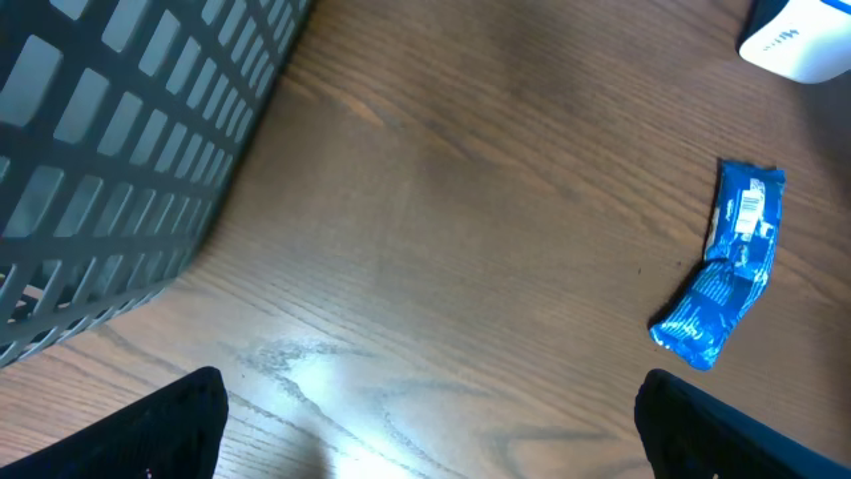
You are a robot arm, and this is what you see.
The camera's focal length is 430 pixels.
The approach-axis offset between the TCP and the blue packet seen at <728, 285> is 0.242 m.
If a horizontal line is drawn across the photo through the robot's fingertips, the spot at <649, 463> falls below it.
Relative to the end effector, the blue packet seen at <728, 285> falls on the right.
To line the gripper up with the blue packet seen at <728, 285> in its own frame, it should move 0.257 m to the right and 0.124 m down.
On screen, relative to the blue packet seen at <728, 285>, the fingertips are lower.
